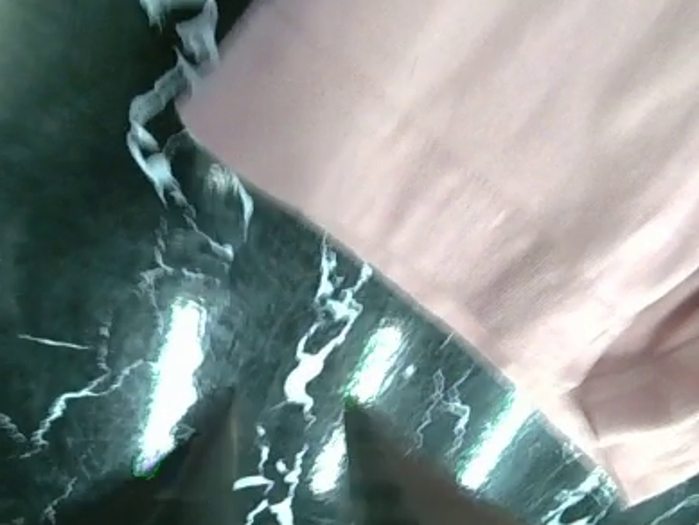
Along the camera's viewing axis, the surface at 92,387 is 18 cm out.
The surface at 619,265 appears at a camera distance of 17 cm.
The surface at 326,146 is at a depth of 15 cm.
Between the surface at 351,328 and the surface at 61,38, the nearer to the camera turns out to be the surface at 61,38.
